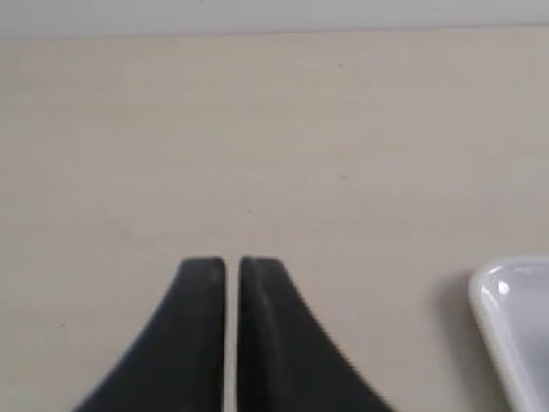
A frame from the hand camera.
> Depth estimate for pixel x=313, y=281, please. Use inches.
It's 16.6 in away.
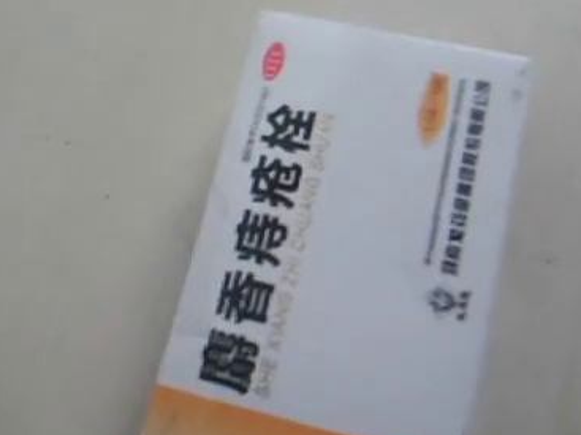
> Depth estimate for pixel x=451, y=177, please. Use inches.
It's 5.5 in away.
